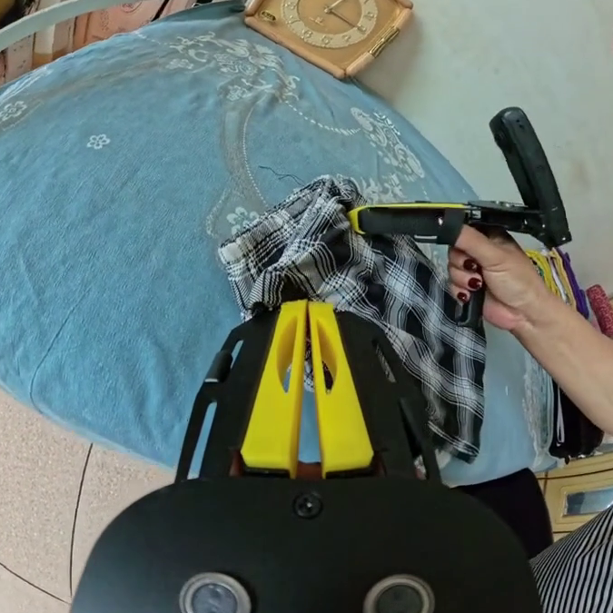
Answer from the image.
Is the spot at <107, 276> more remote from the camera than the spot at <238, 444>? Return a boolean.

true

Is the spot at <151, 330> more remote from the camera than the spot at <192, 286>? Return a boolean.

false

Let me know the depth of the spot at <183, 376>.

169 millimeters, roughly.

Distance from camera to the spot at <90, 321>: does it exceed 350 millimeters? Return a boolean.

false

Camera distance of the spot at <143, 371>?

Roughly 154 millimeters.

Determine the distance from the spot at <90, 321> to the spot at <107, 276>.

Best guess: 37 millimeters.

